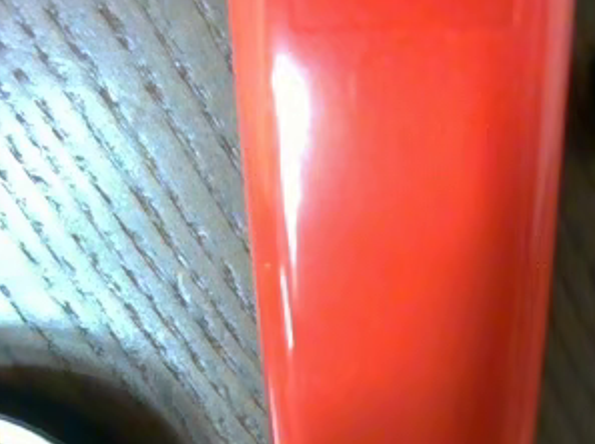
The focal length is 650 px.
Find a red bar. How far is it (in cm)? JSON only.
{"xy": [405, 49], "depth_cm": 4.5}
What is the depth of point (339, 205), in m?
0.049
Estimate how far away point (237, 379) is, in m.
0.087
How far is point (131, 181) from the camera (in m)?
0.078
